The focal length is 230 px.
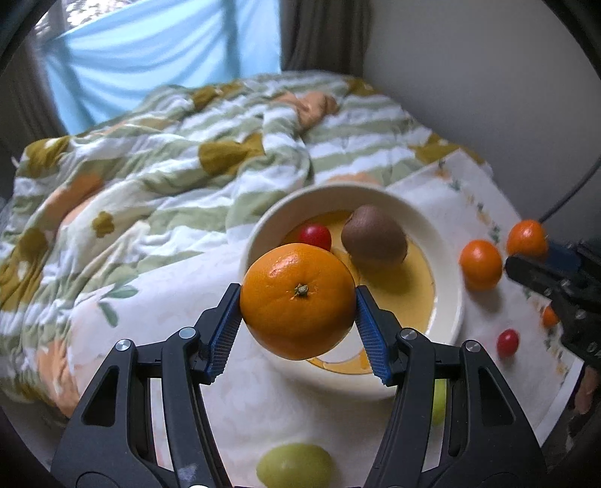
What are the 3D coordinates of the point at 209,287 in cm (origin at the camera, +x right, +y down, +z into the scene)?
(-8.4, 5.4, 20.1)

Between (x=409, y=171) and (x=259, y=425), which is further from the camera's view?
(x=409, y=171)

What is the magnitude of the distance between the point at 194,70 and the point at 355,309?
4.456 ft

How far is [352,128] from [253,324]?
0.725 meters

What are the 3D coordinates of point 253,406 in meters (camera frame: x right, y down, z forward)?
(-0.037, 0.143, 0.144)

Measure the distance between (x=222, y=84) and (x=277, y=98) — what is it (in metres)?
0.386

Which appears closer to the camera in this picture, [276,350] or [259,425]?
[276,350]

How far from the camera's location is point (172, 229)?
440mm

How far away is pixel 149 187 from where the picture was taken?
1.563 ft

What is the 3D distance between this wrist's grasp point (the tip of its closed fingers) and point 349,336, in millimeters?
82

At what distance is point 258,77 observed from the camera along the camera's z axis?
0.906m

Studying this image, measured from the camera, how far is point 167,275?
0.212m

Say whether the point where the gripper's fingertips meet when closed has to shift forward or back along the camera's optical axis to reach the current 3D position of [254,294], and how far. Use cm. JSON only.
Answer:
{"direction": "back", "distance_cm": 3.8}

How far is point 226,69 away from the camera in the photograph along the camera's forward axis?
101.3cm

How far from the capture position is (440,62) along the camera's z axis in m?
0.608

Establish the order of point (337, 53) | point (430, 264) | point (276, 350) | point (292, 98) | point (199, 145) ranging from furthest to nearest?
1. point (337, 53)
2. point (292, 98)
3. point (199, 145)
4. point (430, 264)
5. point (276, 350)

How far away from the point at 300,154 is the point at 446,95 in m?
0.708

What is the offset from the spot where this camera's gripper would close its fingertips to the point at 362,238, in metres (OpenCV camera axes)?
(0.053, -0.027, 0.057)

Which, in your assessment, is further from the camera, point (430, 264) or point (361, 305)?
point (430, 264)

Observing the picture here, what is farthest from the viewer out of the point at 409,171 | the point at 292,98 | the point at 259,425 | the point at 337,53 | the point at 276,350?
the point at 337,53

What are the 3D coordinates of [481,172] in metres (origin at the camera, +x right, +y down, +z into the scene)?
(0.319, -0.100, 0.302)

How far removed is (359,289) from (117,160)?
754mm

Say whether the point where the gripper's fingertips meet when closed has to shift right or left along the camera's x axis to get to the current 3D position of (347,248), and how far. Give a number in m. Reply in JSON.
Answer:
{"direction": "right", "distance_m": 0.042}

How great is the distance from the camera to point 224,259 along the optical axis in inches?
8.91

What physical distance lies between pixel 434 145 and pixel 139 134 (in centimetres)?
88.4

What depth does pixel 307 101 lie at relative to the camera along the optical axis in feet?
2.359

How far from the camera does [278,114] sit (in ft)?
1.980
